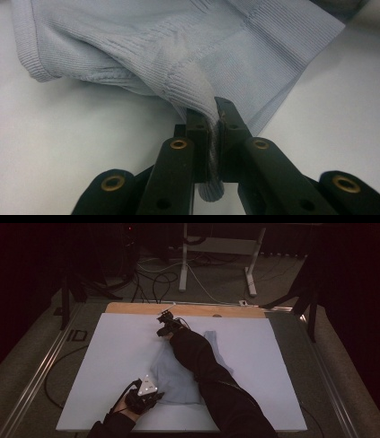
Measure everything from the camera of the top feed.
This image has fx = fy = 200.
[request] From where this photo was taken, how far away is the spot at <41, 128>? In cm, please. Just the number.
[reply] 13.8
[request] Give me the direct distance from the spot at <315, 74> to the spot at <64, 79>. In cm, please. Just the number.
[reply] 20.3
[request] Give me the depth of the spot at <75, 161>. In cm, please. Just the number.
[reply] 12.7
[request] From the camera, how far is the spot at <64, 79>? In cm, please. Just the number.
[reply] 15.7
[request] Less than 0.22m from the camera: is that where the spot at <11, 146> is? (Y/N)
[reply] Y
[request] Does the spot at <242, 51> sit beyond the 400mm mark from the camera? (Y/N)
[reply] N
